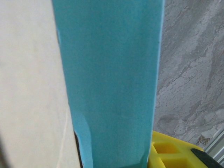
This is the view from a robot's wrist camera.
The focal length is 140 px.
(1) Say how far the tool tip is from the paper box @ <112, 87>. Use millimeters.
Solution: 54
